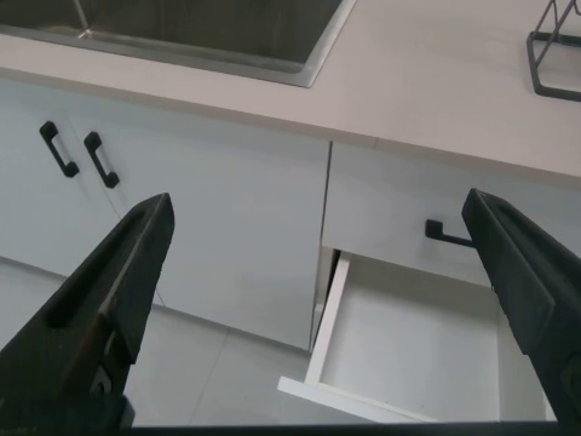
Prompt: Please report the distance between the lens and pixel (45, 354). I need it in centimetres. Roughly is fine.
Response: It's 7 cm away.

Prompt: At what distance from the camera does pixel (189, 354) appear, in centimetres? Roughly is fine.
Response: Estimated at 97 cm.

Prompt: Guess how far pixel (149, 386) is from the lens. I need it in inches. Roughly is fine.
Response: The camera is 36 in from pixel (149, 386).

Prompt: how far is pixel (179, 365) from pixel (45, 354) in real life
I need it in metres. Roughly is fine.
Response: I get 0.97 m.

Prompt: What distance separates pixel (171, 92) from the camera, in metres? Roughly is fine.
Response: Around 0.43 m.

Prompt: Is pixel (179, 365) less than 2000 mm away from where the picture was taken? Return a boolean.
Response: True

